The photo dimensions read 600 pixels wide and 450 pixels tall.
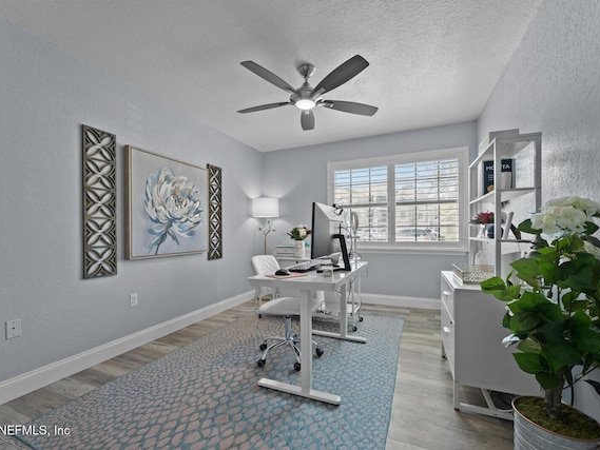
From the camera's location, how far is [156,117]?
2.96 meters

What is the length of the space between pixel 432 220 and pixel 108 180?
3.86 m

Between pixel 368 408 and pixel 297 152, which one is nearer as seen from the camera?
pixel 368 408

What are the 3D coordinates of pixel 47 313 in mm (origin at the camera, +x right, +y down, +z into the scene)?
(-1880, 659, 2051)

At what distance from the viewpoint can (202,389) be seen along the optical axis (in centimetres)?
197

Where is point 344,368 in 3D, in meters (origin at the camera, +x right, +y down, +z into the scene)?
(0.35, 1.15, 2.27)

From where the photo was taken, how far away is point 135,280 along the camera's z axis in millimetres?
2720

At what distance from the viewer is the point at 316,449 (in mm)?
1441

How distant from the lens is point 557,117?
5.18 ft

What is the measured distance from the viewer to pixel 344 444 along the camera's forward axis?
4.86 feet

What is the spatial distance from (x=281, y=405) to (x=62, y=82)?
9.46ft

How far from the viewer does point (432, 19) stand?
191cm

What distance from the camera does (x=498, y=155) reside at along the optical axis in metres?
1.79

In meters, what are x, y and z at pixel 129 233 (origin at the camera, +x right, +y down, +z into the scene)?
(-1.62, 0.08, 2.62)

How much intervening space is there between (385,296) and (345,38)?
3.30 metres

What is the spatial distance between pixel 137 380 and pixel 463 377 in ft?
7.47

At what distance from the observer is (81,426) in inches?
63.1

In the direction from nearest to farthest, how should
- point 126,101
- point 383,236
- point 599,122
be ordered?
point 599,122 → point 126,101 → point 383,236

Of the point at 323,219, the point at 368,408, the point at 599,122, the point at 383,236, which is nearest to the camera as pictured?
the point at 599,122

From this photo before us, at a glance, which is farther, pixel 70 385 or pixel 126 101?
pixel 126 101

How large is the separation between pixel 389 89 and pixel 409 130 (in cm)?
136

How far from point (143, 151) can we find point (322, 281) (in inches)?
88.6

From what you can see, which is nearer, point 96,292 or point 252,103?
point 96,292
